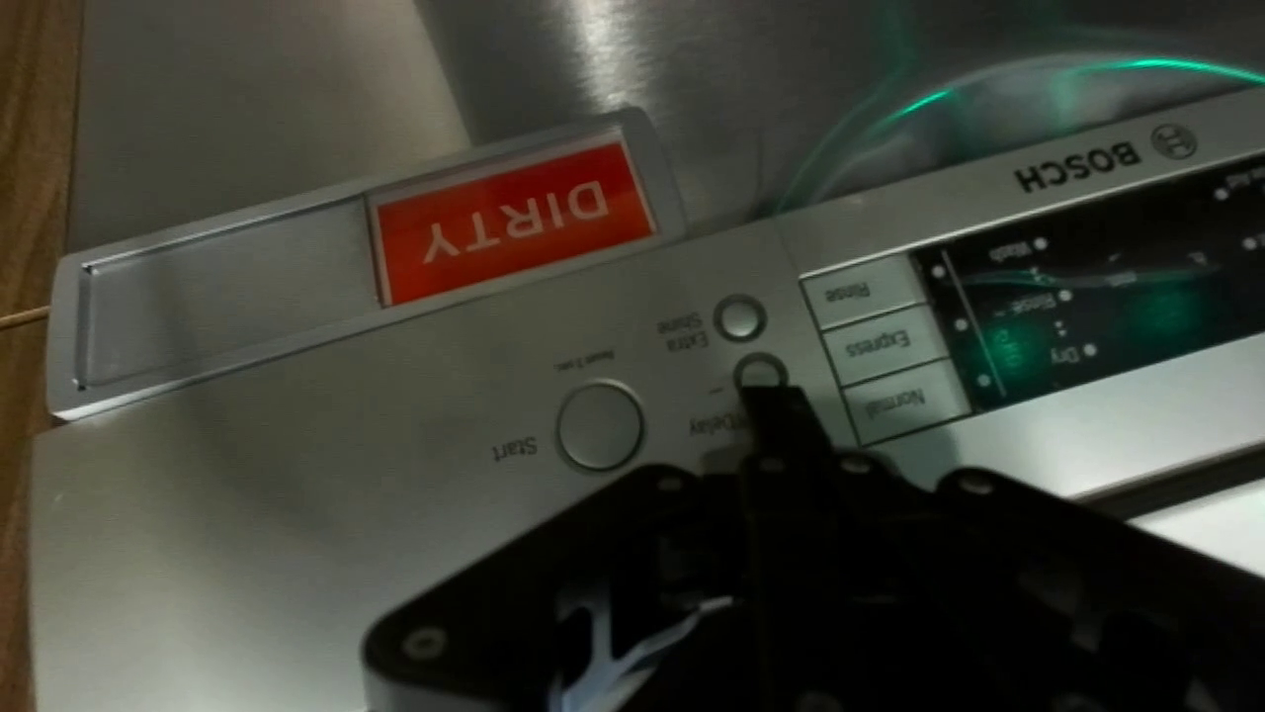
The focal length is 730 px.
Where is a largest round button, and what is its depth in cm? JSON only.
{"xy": [601, 425], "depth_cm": 17.8}
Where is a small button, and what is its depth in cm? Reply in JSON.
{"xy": [740, 318], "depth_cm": 18.4}
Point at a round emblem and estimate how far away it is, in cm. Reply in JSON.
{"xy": [1173, 140], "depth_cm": 19.6}
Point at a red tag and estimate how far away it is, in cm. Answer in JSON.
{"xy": [513, 220], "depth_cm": 20.8}
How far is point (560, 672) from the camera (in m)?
0.09
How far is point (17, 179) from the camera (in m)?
0.26
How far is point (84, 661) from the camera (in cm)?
16.7
